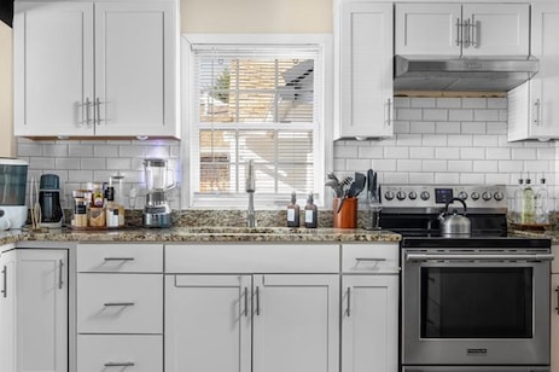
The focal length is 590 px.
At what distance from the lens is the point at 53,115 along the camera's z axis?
336 cm

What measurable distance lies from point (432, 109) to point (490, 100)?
0.36 m

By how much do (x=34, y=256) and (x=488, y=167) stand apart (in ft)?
8.95

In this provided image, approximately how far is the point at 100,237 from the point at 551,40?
2737 millimetres

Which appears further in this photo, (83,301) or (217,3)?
(217,3)

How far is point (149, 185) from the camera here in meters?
3.58

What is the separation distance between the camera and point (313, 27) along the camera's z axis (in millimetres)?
3751

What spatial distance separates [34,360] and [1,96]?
1598mm

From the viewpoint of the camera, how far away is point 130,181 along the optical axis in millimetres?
3681

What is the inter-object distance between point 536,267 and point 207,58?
227cm

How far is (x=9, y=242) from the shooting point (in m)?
2.85

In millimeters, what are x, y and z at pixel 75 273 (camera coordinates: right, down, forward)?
(-1059, 454, 3024)

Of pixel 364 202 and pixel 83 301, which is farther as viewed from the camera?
pixel 364 202

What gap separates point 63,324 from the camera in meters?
3.01

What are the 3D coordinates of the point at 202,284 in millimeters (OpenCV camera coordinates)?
(-400, 509, 3047)

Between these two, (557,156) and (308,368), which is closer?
(308,368)

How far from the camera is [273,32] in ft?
12.3

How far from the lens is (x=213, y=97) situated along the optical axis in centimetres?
383

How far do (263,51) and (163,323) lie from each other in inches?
71.6

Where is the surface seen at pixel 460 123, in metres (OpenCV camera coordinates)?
(1.13, -0.39, 3.79)

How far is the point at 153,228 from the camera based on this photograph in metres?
3.44
